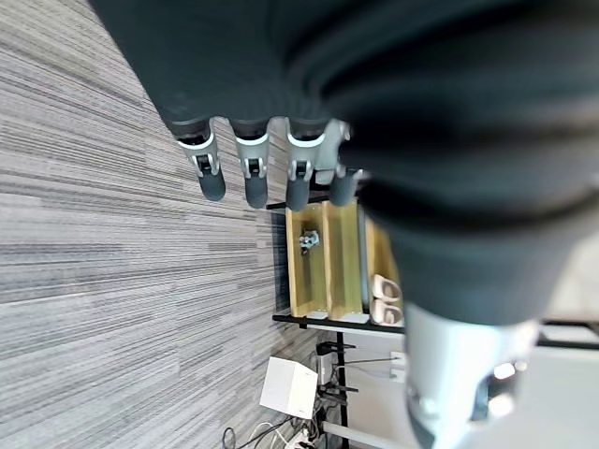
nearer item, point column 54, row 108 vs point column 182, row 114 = Point column 182, row 114
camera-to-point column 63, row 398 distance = 0.61m
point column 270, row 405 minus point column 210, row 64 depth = 1.14m
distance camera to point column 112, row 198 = 0.71m
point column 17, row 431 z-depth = 0.53m
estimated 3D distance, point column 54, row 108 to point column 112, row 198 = 0.21m
